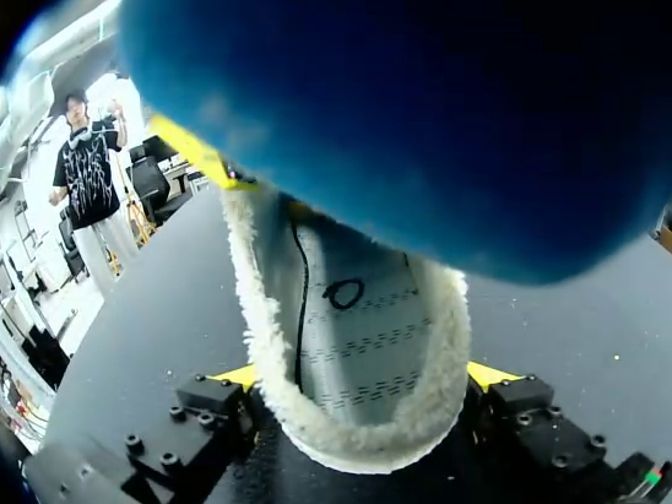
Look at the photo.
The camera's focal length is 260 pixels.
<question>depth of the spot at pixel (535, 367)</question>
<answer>approximately 86 millimetres</answer>
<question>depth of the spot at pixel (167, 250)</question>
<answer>approximately 278 millimetres</answer>
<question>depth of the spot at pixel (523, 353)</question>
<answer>approximately 95 millimetres</answer>
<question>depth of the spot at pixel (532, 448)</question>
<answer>approximately 33 millimetres</answer>
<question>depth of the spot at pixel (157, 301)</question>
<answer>approximately 187 millimetres</answer>
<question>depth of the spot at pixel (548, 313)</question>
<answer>approximately 110 millimetres</answer>
